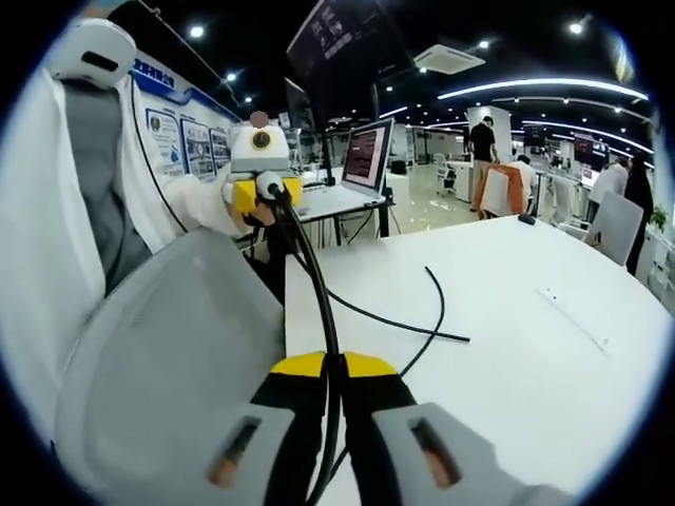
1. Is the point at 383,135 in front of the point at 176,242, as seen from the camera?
no
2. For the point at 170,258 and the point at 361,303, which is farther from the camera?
It's the point at 361,303.
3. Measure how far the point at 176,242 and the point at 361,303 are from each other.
~36.5 cm
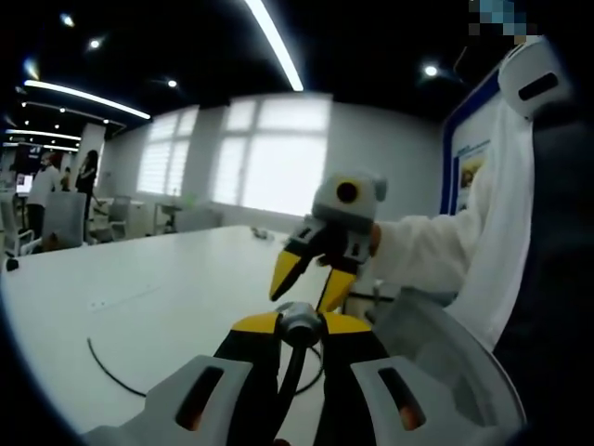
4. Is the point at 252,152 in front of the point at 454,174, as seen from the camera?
no
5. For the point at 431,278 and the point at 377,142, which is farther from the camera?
It's the point at 377,142.
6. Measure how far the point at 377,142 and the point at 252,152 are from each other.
~168.8 cm
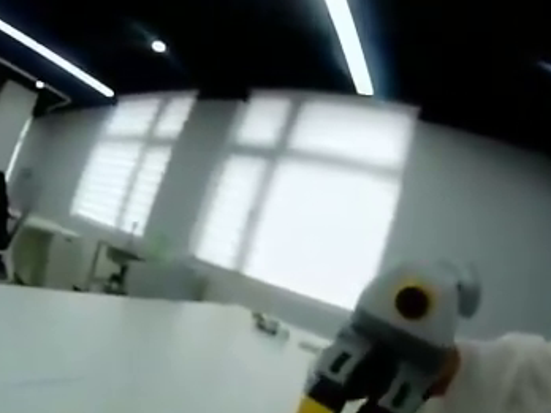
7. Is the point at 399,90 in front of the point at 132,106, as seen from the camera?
yes
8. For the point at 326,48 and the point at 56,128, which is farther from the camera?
It's the point at 56,128.
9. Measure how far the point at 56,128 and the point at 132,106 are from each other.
~193.5 cm
